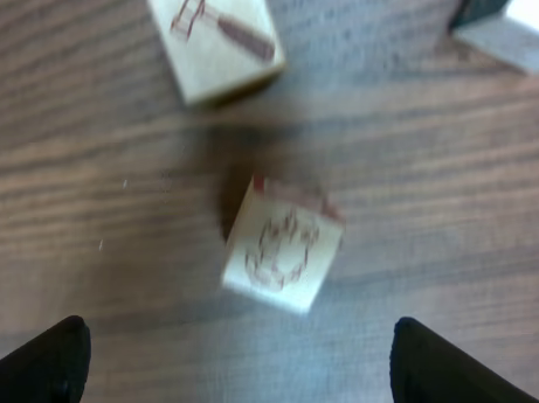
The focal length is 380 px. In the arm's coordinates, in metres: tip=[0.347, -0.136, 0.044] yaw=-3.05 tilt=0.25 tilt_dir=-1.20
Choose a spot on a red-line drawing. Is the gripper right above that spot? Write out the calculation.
Red-line drawing: at (240, 37)
Spot straight below the gripper: (236, 300)
Error right in the picture ≈ 0.001 m
Error up in the picture ≈ 0.074 m
Picture right, in the arm's axes = (cos(yaw), sin(yaw)) = (cos(-3.05), sin(-3.05)) = (-0.996, -0.091)
Picture up, in the arm's axes = (-sin(yaw), cos(yaw)) = (0.091, -0.996)
Move = error right · picture right + error up · picture up = 0.001 · (-0.996, -0.091) + 0.074 · (0.091, -0.996) = (0.006, -0.074) m
New position = tip + move = (0.347, -0.136) + (0.006, -0.074) = (0.353, -0.210) m
Length of the move = √(0.006² + (-0.074)²) = 0.074 m
Lined up (within 0.02 m)? 0.074 ≥ 0.02, so no
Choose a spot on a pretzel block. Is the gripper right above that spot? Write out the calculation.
Pretzel block: at (216, 28)
Spot straight below the gripper: (236, 300)
Error right in the picture ≈ -0.006 m
Error up in the picture ≈ 0.077 m
Picture right, in the arm's axes = (cos(yaw), sin(yaw)) = (cos(-3.05), sin(-3.05)) = (-0.996, -0.091)
Picture up, in the arm's axes = (-sin(yaw), cos(yaw)) = (0.091, -0.996)
Move = error right · picture right + error up · picture up = -0.006 · (-0.996, -0.091) + 0.077 · (0.091, -0.996) = (0.013, -0.076) m
New position = tip + move = (0.347, -0.136) + (0.013, -0.076) = (0.360, -0.212) m
Length of the move = √(0.013² + (-0.076)²) = 0.077 m
Lined up (within 0.02 m)? 0.077 ≥ 0.02, so no
